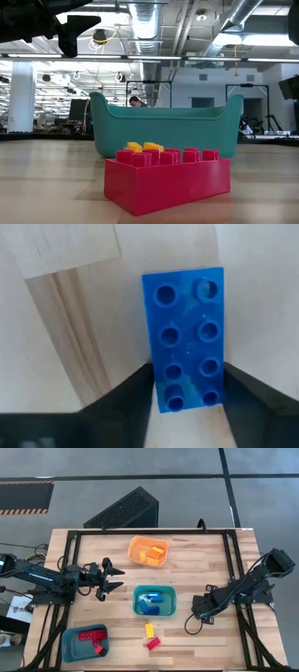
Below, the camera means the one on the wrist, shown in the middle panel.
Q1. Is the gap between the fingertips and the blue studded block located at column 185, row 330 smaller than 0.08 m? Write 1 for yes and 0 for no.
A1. 1

